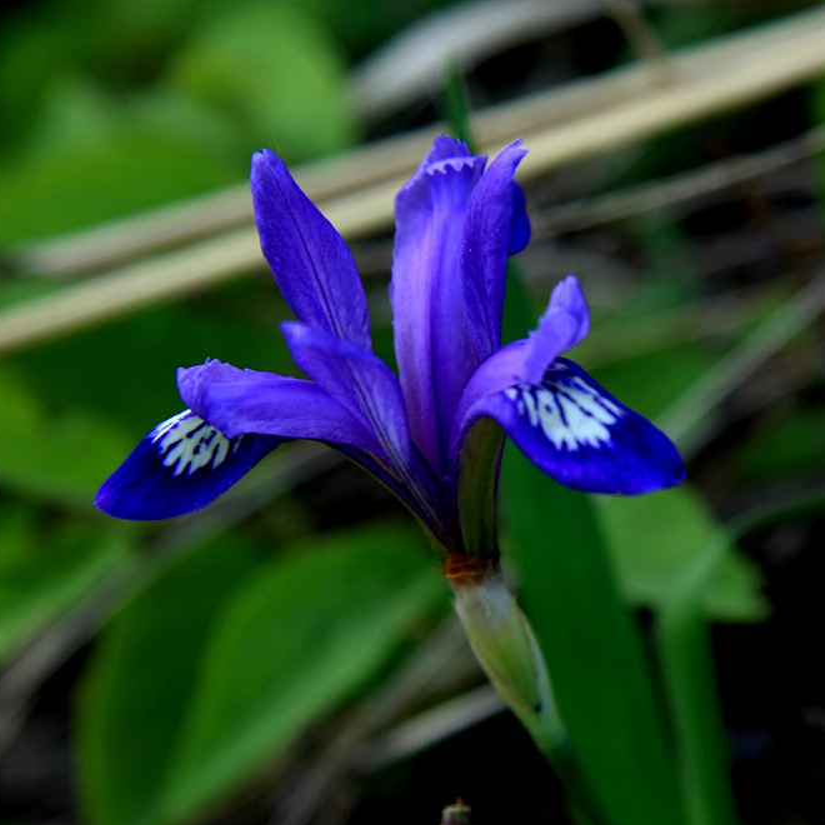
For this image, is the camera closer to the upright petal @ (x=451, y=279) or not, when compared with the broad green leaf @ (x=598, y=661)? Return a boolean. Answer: true
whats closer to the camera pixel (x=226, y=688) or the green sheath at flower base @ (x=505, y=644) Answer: Should be the green sheath at flower base @ (x=505, y=644).
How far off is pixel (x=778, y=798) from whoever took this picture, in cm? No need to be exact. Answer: Roughly 21 cm from the viewpoint.
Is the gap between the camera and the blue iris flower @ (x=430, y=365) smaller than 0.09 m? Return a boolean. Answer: false
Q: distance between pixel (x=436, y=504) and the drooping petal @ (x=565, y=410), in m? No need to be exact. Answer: Straight line: 0.02 m.
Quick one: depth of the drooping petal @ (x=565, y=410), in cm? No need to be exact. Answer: Its depth is about 13 cm.
